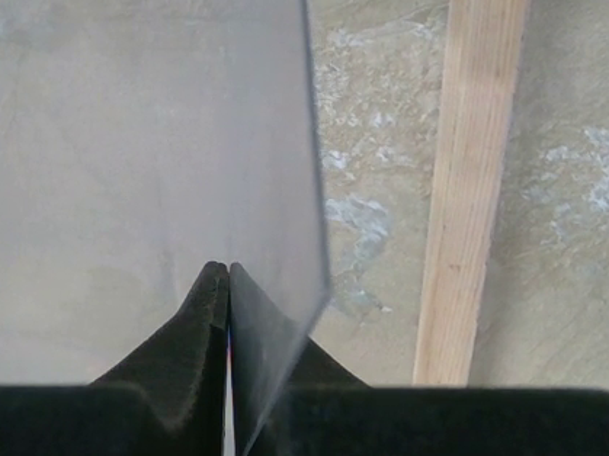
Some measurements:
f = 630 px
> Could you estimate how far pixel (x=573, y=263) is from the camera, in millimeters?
219 mm
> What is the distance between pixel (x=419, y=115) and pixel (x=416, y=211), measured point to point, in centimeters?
3.6 cm
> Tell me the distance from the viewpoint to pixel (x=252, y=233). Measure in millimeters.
252 mm
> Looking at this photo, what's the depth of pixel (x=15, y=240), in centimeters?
29.6 cm
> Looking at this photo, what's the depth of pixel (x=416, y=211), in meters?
0.224 m
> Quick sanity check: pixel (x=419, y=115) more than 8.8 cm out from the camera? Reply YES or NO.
YES
